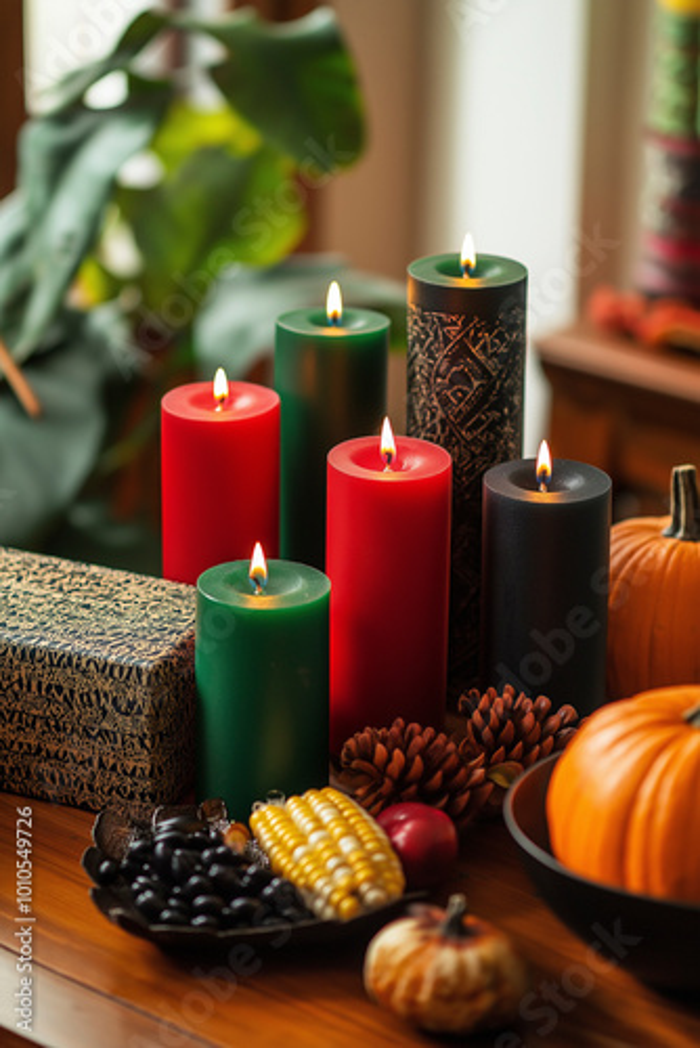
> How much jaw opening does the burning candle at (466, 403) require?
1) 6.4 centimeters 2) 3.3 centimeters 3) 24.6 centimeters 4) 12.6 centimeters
1
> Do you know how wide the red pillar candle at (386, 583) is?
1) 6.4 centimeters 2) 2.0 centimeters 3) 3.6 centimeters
1
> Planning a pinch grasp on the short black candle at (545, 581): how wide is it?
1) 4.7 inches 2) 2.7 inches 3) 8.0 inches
2
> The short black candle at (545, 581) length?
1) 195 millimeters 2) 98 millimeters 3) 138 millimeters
3
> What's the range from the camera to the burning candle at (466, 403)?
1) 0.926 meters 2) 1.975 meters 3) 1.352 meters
3
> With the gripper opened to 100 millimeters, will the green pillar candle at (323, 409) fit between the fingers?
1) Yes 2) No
1
